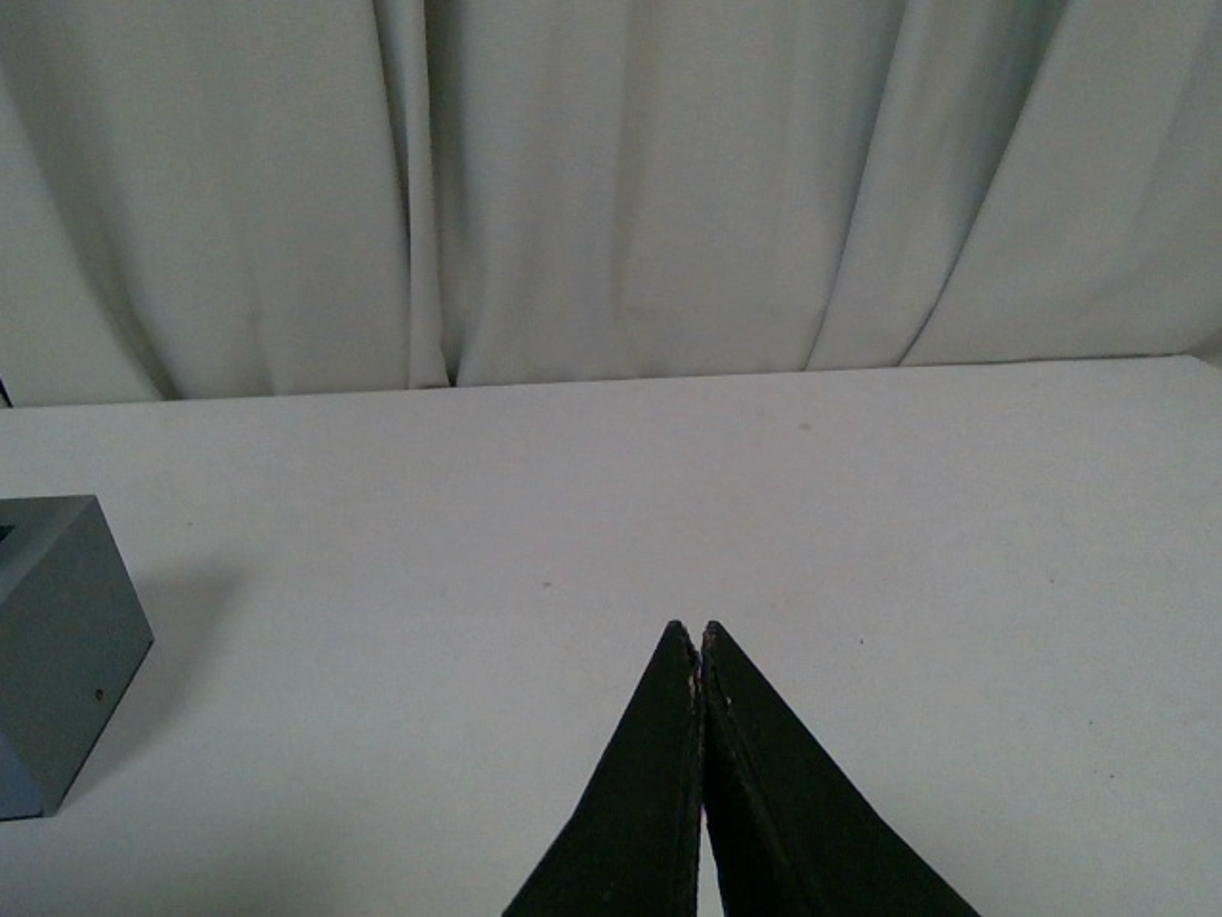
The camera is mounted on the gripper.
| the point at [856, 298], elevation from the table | 7 cm |
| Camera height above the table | 25 cm |
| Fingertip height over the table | 18 cm |
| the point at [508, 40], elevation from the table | 24 cm |
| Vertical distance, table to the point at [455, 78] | 22 cm |
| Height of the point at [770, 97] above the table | 21 cm |
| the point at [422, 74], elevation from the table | 23 cm |
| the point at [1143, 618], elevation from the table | 0 cm |
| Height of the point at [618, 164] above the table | 17 cm |
